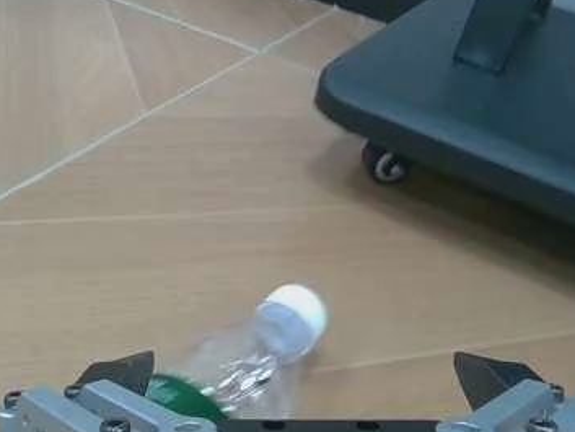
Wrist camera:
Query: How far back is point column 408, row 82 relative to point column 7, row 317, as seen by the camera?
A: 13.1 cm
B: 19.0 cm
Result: A
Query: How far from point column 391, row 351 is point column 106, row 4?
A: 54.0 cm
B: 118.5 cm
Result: A
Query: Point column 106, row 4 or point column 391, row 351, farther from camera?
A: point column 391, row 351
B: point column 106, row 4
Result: B
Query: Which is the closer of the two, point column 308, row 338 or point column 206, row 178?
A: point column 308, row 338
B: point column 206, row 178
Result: A
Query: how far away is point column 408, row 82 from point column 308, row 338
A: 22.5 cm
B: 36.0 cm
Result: A
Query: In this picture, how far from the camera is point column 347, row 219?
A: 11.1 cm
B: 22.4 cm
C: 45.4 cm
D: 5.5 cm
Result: C
